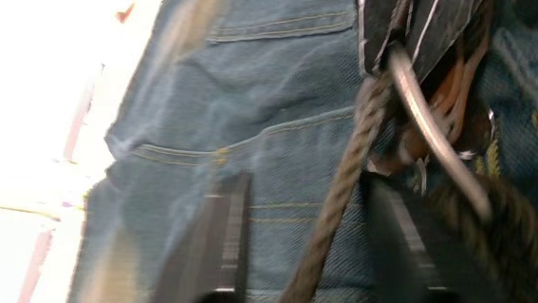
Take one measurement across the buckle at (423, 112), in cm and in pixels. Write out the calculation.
Real span ≈ 4.0 cm
Edges: (390, 54), (485, 219)
Span in the image = sqrt((485 - 390)^2 + (219 - 54)^2) = 190 px
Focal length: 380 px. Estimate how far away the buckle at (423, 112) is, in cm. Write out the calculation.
Distance = focal length * real span / span in the image = 380 * 4.0 / 190 = 8.0 cm
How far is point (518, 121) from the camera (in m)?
0.09
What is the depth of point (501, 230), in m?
0.08
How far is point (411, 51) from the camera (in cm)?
7.9
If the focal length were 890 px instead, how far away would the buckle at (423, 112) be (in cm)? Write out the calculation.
Distance = focal length * real span / span in the image = 890 * 4.0 / 190 = 18.7 cm
